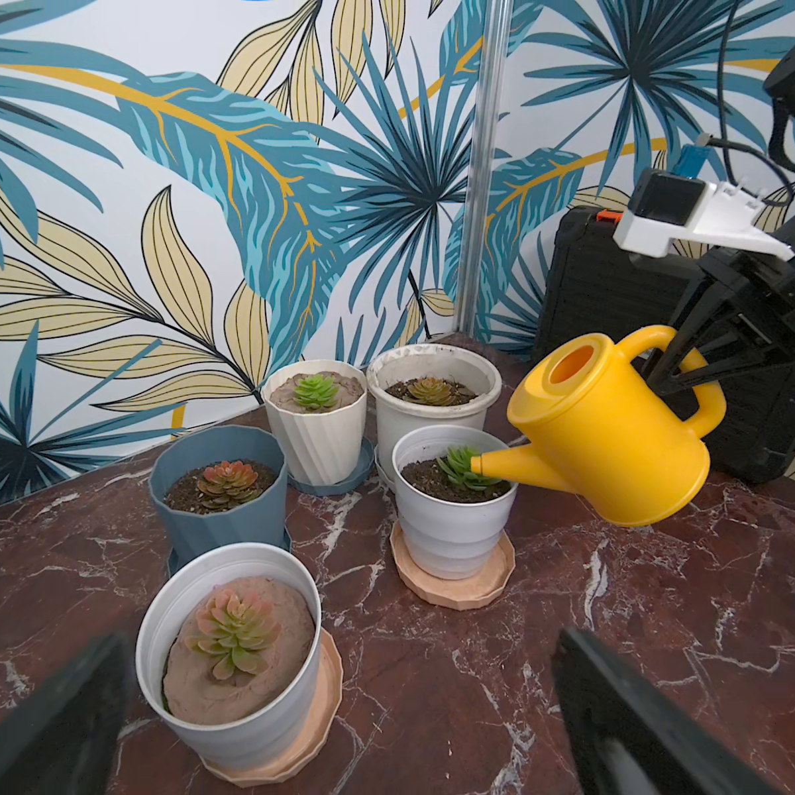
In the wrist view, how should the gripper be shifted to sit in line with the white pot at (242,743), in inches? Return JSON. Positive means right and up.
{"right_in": -2.5, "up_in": -8.9}
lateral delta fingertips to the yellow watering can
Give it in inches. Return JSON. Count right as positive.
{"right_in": 7.9}
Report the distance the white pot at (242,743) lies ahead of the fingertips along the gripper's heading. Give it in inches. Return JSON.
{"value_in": 3.8}
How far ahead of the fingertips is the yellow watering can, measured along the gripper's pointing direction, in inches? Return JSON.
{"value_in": 8.4}
